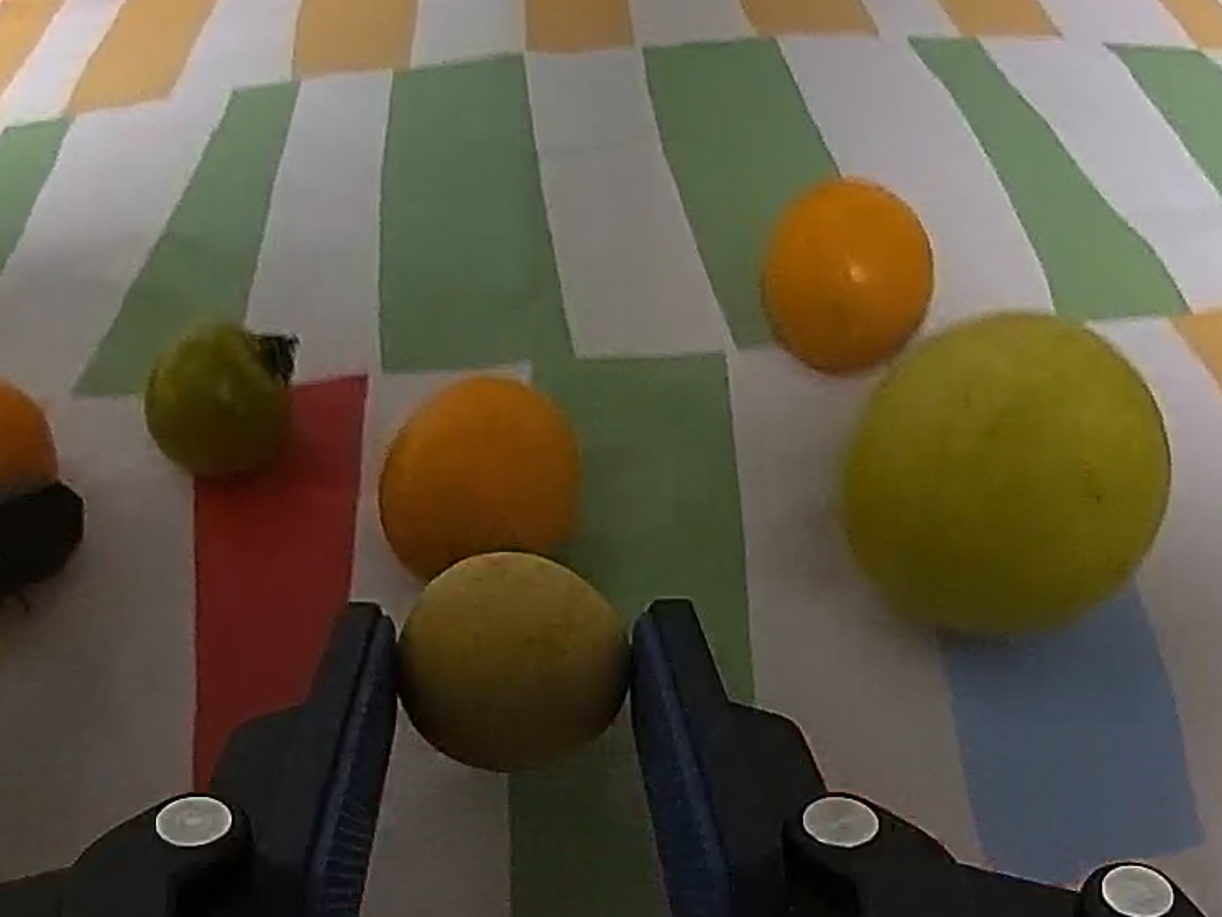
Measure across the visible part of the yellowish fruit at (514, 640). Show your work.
Real size ≈ 2.6 cm
Endpoints: (514, 552), (514, 769)
Apparent size = 769 - 552 = 217 px
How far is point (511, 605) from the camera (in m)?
0.113
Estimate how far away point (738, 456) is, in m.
0.178
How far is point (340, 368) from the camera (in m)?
0.202
